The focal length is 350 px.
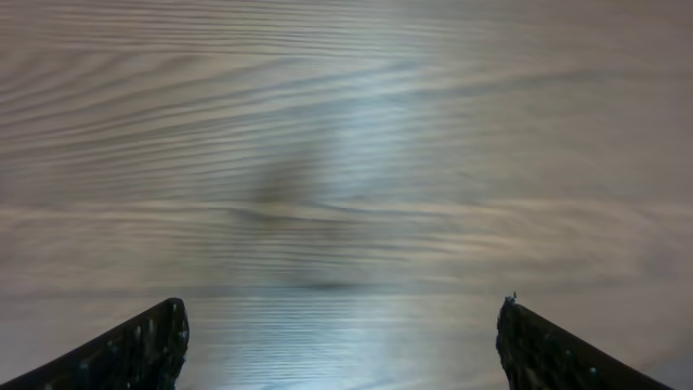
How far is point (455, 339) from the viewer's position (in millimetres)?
323

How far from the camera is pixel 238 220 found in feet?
0.973

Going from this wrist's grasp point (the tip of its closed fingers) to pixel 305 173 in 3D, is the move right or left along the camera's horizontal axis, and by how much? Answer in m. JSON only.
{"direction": "left", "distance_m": 0.034}

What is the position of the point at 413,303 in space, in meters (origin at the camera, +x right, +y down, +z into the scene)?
(0.059, 0.097, 0.316)

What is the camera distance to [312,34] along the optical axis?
289 millimetres

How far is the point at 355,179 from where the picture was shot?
30.2 cm

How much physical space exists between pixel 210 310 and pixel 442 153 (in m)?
0.242

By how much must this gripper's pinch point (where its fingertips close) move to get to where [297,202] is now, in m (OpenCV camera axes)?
(-0.042, -0.028, 0.204)

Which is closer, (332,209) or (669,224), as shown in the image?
(332,209)

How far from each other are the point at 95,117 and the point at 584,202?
1.404 ft

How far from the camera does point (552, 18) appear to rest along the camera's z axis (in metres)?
0.305

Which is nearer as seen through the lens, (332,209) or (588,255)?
(332,209)

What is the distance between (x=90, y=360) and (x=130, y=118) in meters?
0.272

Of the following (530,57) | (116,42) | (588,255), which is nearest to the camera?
(116,42)

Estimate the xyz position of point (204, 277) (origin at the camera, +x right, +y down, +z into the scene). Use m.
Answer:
(-0.122, 0.070, 0.298)

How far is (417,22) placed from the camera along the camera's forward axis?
0.969 feet

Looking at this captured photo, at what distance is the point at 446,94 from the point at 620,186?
0.615ft

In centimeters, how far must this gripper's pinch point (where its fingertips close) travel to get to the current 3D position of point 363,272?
21.8

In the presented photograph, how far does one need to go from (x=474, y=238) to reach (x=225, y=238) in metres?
0.218

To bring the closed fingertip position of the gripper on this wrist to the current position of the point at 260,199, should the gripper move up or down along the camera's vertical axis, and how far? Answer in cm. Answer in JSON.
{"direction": "up", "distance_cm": 3.0}

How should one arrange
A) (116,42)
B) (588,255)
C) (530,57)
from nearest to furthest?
(116,42)
(530,57)
(588,255)

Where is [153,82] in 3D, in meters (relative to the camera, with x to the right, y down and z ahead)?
(-0.157, -0.091, 0.281)

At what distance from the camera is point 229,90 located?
0.287 metres

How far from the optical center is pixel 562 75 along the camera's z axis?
1.017 ft

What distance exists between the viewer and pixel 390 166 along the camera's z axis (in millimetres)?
304

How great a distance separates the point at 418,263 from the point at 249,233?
15.0 centimetres
